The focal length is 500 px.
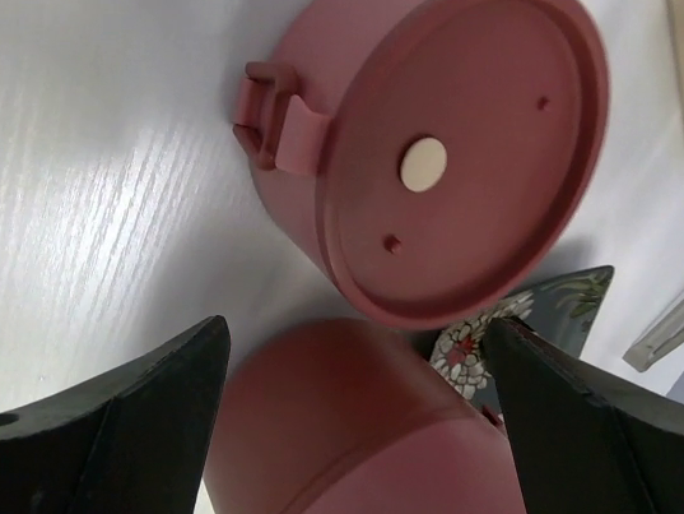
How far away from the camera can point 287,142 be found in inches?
6.46

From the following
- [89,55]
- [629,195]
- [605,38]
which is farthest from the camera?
[629,195]

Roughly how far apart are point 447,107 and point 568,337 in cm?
30.9

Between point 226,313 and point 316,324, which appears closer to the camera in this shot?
point 226,313

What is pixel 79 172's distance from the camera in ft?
0.619

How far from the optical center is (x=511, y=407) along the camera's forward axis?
0.123 metres

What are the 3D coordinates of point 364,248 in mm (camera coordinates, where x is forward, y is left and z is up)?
(194, -9, 3)

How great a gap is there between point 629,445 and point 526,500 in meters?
0.053

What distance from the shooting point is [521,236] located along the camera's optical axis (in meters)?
0.241

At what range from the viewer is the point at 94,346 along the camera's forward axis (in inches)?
8.87

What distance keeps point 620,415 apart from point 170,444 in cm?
8.5

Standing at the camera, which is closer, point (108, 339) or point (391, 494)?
point (391, 494)

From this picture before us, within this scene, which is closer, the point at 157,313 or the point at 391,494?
the point at 391,494

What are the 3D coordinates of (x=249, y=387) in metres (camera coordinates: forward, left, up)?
(0.248, 0.046, -0.065)

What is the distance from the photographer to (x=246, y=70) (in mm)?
194

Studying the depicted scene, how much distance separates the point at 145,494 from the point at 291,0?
0.583 ft

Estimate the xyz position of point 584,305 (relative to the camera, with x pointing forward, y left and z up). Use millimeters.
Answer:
(396, -199, -40)

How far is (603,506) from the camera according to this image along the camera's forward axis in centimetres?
7.5

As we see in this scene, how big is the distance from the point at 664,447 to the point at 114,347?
22.5cm

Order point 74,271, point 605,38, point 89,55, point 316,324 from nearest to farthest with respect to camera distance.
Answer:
point 89,55 → point 74,271 → point 316,324 → point 605,38

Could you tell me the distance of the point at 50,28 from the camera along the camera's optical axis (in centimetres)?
16.4

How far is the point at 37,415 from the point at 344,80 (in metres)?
0.123

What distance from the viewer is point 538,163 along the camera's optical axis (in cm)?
22.1
